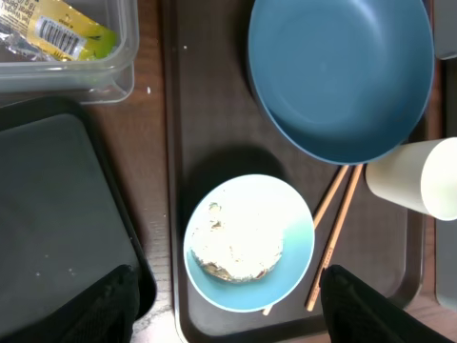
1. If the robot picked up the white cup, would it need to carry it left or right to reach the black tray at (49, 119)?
left
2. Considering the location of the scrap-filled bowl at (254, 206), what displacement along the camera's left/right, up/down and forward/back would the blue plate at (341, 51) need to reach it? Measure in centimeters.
left 9.6 centimetres / down 16.2 centimetres / back 3.2 centimetres
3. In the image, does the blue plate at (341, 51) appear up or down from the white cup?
up
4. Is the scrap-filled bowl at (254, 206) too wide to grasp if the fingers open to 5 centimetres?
yes
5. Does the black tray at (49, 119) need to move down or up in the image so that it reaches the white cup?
down
